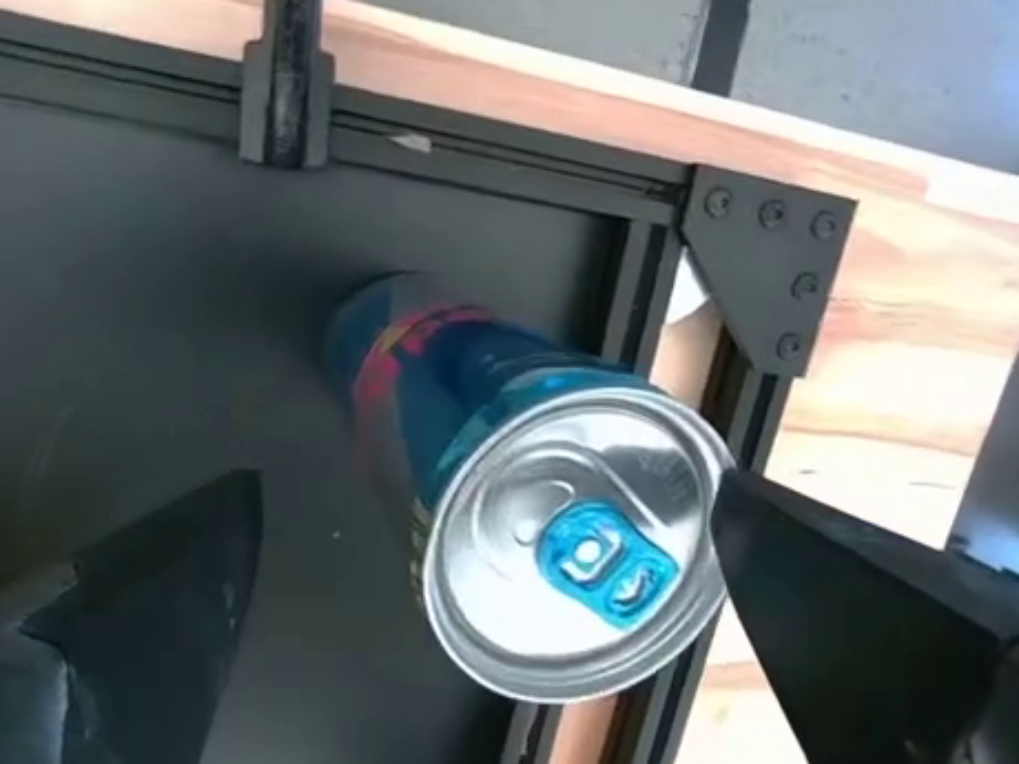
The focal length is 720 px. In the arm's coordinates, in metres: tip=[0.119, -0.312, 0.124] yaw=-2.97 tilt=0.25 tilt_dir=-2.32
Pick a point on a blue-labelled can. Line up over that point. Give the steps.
Blue-labelled can: at (548, 468)
Spot straight below the gripper: (486, 501)
Offset right in the image: about 0.008 m
Offset up in the image: about 0.005 m
Image right, in the arm's axes = (cos(yaw), sin(yaw)) = (cos(-2.97), sin(-2.97)) = (-0.985, -0.171)
Image up, in the arm's axes = (-sin(yaw), cos(yaw)) = (0.171, -0.985)
Move = offset right * image right + offset up * image up = 0.008 * (-0.985, -0.171) + 0.005 * (0.171, -0.985) = (-0.007, -0.006) m
New position = tip + move = (0.119, -0.312) + (-0.007, -0.006) = (0.112, -0.318) m
Length of the move = sqrt((-0.007)^2 + (-0.006)^2) = 0.009 m
Lined up before the move (within 0.02 m)? 0.009 < 0.02, so yes
